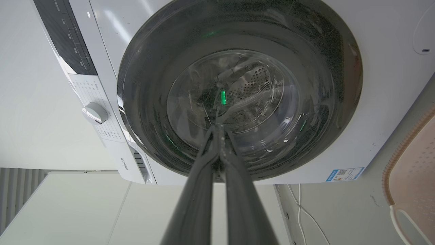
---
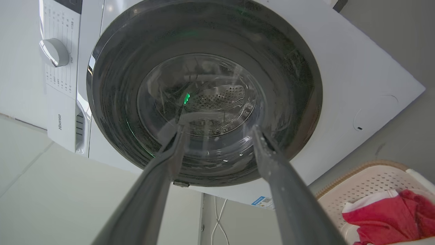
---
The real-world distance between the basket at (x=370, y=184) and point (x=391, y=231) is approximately 4 in.
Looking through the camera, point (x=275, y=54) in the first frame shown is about 11 in away.
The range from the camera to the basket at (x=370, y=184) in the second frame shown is 14 in.
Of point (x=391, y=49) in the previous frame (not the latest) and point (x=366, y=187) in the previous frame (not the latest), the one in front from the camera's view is point (x=391, y=49) in the previous frame (not the latest).
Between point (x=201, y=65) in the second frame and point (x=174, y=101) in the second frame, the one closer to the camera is point (x=201, y=65) in the second frame.
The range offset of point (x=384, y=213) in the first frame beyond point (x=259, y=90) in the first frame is 4 in.
